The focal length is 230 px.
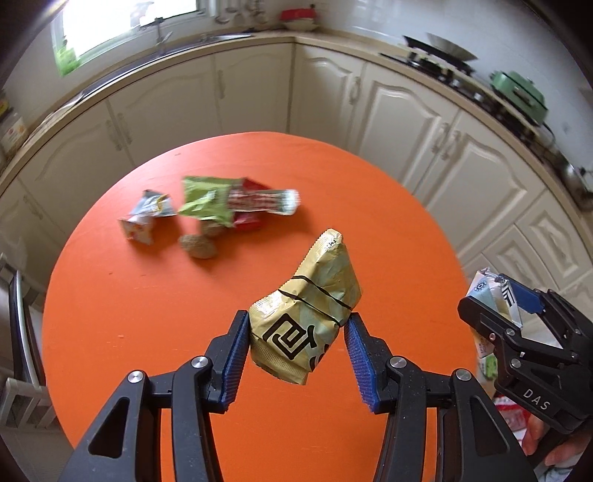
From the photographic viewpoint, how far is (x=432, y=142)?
64.3 centimetres

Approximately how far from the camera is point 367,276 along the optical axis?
0.758 feet

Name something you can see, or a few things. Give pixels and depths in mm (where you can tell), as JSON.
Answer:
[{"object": "crumpled yellow snack bag", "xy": [311, 308], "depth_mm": 105}, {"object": "round orange table", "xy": [148, 326], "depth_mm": 185}, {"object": "green packet", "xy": [208, 202]}]

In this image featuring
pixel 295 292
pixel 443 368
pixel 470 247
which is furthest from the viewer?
pixel 470 247

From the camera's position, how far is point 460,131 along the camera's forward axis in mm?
530

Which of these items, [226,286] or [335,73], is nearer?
[226,286]

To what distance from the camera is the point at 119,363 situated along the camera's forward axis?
0.16 m

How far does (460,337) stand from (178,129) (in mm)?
1008

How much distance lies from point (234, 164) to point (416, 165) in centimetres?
76.0

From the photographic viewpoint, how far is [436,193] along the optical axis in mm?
767

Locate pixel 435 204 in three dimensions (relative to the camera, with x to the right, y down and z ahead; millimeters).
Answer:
(568, -221, 802)

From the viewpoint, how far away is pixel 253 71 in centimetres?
71.0

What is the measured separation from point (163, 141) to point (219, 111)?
0.863 ft

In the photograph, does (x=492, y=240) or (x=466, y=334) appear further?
(x=492, y=240)

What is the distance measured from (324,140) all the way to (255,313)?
43.70 inches

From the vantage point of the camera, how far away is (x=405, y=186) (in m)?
0.86

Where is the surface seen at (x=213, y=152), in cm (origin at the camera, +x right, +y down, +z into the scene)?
(-12.6, -16.1, 30.6)

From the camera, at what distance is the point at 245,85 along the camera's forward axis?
747 mm
